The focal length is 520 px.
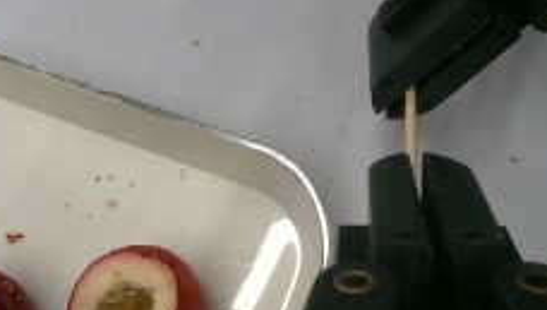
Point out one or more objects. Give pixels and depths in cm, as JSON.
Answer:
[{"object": "wooden skewer", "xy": [409, 121], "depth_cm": 12.9}]

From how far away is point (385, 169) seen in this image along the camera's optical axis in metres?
0.094

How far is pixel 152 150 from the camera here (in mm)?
162

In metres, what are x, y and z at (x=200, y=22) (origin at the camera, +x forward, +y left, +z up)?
(0.182, 0.023, 0.044)

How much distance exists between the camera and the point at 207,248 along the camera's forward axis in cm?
15.0

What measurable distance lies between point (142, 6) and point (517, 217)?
141 millimetres

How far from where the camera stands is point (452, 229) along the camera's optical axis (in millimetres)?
73

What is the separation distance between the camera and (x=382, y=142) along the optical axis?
0.513ft

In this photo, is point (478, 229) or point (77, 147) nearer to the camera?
point (478, 229)

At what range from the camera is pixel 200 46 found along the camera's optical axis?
0.178 meters

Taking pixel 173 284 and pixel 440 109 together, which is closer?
pixel 173 284

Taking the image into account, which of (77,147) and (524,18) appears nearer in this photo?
(524,18)

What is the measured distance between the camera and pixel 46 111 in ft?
0.565

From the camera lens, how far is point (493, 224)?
0.239 ft

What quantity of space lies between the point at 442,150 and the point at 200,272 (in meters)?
0.078

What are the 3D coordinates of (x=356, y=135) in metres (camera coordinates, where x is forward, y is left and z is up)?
(0.159, -0.026, 0.006)

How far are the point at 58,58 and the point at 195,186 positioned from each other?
0.068m
